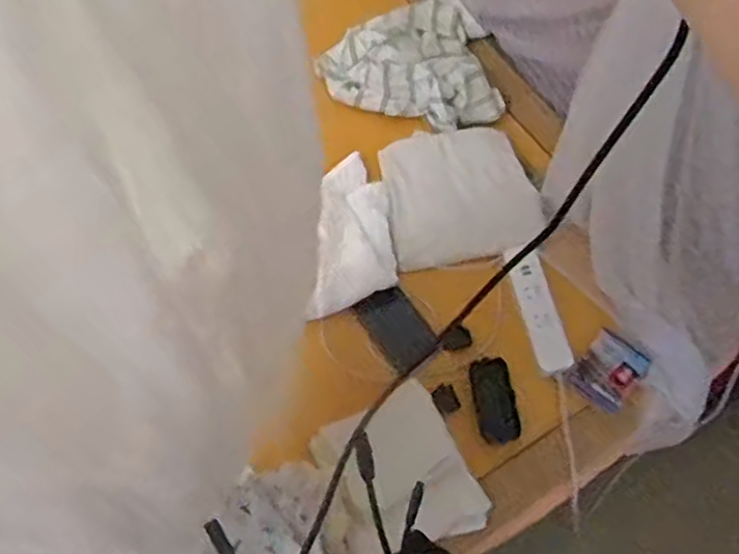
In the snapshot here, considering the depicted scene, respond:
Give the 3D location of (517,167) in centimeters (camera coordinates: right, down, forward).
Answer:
(21.6, -16.0, 105.3)

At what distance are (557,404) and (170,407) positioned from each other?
630mm

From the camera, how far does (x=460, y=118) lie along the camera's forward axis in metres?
1.100

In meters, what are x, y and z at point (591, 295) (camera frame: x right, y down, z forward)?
(0.304, 0.025, 0.991)

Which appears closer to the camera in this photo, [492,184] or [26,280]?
[26,280]

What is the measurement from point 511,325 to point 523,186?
214 millimetres

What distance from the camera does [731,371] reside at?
877mm

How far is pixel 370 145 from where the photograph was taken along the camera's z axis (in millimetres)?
1134

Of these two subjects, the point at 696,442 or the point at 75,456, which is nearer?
the point at 75,456

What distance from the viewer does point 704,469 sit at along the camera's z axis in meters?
0.885

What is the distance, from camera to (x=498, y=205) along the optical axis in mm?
1046

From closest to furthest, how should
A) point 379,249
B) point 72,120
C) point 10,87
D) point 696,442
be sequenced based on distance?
point 10,87, point 72,120, point 696,442, point 379,249

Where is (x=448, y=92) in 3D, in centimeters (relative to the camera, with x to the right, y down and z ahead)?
(11.9, -27.6, 108.2)

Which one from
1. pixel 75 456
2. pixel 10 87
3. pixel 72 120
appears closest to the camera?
pixel 10 87

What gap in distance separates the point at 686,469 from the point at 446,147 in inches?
21.37

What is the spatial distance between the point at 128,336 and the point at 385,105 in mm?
837

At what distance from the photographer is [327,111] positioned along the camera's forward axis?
45.44 inches

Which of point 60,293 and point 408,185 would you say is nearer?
point 60,293

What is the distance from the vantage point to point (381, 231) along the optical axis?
104.0 cm

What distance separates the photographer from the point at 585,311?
987mm

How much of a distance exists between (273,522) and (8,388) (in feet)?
1.832

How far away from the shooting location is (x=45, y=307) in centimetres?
28.4

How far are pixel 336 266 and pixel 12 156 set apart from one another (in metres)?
0.758
